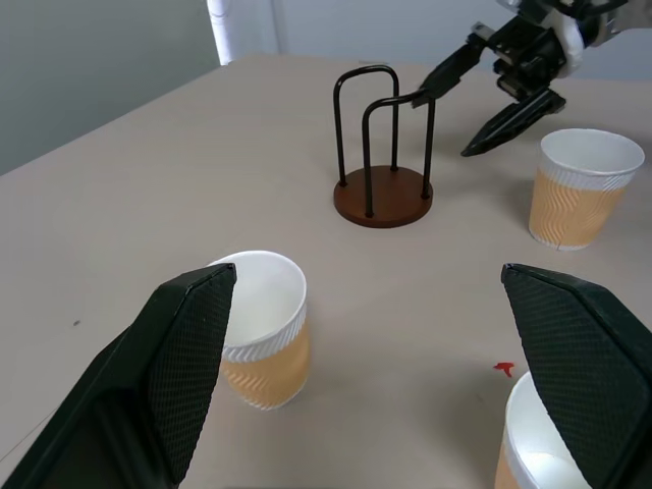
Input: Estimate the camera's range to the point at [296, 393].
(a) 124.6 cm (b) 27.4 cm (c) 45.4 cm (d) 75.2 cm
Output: (b) 27.4 cm
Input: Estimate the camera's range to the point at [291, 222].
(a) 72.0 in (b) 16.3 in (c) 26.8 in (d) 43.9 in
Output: (b) 16.3 in
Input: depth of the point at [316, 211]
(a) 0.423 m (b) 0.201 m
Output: (a) 0.423 m
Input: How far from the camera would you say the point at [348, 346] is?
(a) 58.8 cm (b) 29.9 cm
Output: (b) 29.9 cm
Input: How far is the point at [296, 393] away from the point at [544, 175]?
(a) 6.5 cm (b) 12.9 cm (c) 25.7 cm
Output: (c) 25.7 cm
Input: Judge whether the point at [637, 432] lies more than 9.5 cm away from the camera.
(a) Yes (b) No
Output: (b) No
